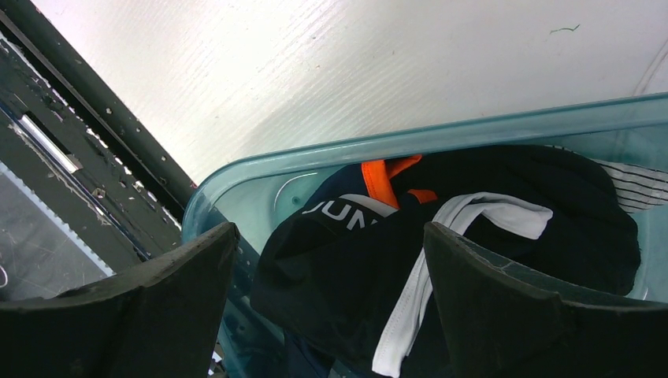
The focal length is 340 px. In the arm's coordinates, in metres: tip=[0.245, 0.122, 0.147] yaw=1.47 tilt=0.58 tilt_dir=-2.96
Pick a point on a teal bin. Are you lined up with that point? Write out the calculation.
Teal bin: pixel (315, 161)
Going straight down, the gripper lands at: (356, 165)
Error right in the image ≈ -0.020 m
Error up in the image ≈ 0.013 m
Image right, in the arm's axes = (cos(yaw), sin(yaw)) = (cos(1.47), sin(1.47)) = (0.101, 0.995)
Image up, in the arm's axes = (-sin(yaw), cos(yaw)) = (-0.995, 0.101)
Move = error right × image right + error up × image up = -0.020 × (0.101, 0.995) + 0.013 × (-0.995, 0.101) = (-0.015, -0.019) m
New position = tip + move = (0.245, 0.122) + (-0.015, -0.019) = (0.230, 0.103) m
Distance to move = √((-0.015)² + (-0.019)²) = 0.024 m
Lined up (within 0.02 m)? 0.024 ≥ 0.02, so no
